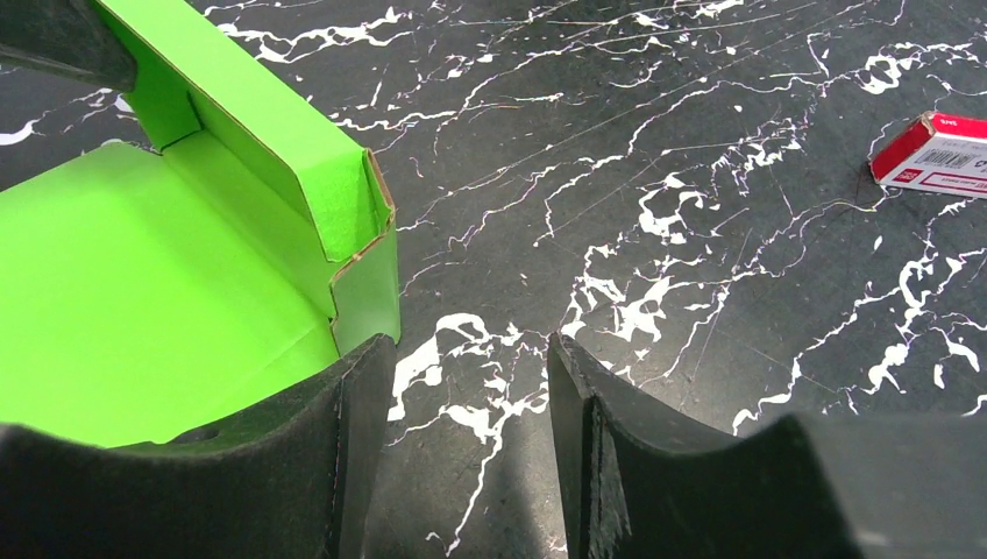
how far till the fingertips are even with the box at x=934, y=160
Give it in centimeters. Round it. 13 cm
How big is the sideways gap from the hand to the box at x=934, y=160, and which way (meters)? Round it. right: 0.23 m
